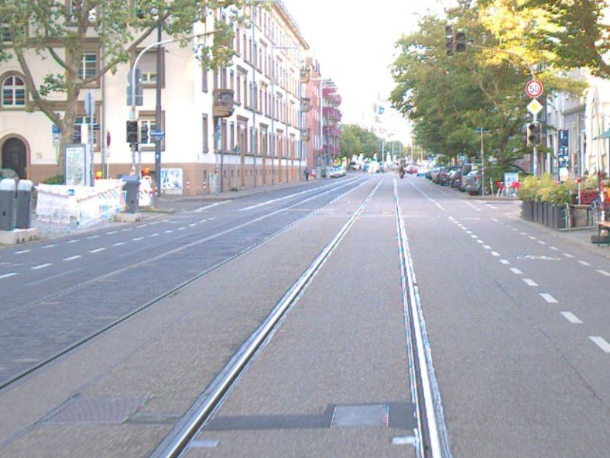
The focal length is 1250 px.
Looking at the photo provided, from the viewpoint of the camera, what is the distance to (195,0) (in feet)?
196

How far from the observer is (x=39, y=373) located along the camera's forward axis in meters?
9.89

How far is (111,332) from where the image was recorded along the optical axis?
1232 centimetres

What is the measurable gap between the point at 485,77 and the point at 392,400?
201 feet

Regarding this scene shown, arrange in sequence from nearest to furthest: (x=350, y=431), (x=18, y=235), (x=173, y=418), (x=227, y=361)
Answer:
(x=350, y=431), (x=173, y=418), (x=227, y=361), (x=18, y=235)

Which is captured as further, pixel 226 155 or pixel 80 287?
pixel 226 155

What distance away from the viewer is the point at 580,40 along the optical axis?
3086 centimetres

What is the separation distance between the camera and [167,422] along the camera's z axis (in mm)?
7893

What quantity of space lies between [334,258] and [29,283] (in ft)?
18.6

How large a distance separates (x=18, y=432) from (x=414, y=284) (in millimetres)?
9578

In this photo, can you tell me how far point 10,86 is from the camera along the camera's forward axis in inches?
2755

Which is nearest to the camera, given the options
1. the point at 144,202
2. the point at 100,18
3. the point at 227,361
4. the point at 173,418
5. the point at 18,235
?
the point at 173,418

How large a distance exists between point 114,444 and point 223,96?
69012mm

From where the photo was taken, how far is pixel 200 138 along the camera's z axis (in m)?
68.7

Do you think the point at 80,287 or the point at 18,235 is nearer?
the point at 80,287

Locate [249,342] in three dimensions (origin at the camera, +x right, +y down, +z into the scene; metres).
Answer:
(-0.49, 0.96, 11.38)

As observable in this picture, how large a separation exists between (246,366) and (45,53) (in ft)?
195

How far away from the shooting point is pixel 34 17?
55735mm

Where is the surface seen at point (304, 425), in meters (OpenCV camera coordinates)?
(0.00, 1.13, 7.66)

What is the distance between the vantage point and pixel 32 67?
67.3 metres

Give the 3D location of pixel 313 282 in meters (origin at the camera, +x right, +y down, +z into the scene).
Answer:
(0.12, 0.70, 17.59)

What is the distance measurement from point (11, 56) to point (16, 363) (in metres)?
59.1

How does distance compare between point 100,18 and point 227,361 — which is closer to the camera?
point 227,361
